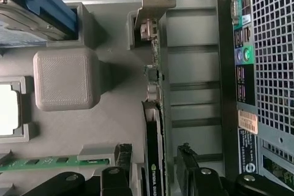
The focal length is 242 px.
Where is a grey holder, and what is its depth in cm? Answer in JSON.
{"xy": [66, 78], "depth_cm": 11.0}
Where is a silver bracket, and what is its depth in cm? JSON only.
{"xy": [154, 2], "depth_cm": 13.1}
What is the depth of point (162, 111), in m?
0.178
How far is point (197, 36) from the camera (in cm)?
25.9
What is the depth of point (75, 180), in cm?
9.5
